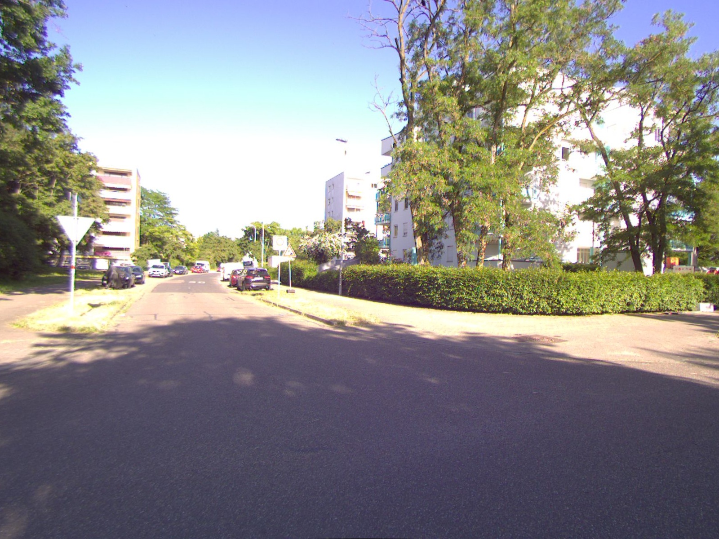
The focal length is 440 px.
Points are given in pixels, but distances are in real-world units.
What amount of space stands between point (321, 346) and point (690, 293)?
17899 millimetres

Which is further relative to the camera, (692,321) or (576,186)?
(576,186)

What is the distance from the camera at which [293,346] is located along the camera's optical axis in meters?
8.76

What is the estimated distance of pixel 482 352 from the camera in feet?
28.7

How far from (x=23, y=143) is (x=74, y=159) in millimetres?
26545

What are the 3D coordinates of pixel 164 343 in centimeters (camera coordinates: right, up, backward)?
(-388, -142, -888)

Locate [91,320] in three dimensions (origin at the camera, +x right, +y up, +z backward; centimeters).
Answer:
(-683, -124, -1141)

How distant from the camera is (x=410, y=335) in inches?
433

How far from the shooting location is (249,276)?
96.5 ft

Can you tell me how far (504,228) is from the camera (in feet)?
68.1

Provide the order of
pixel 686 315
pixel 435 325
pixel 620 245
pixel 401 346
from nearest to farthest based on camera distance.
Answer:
pixel 401 346 → pixel 435 325 → pixel 686 315 → pixel 620 245

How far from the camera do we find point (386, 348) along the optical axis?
8843 mm

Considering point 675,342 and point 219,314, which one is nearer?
point 675,342

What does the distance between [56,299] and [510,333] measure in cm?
1529

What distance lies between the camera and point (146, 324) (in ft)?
38.1

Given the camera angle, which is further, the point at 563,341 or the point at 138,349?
the point at 563,341

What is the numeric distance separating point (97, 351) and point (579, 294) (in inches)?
565

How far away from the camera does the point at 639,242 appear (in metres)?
25.0

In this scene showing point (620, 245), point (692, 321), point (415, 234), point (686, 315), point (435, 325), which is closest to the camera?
point (435, 325)

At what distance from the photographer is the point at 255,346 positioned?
8.72 meters

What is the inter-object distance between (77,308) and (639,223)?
1108 inches

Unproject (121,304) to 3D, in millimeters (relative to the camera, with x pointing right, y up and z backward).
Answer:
(-8954, -1273, -16780)

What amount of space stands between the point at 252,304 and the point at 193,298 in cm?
355
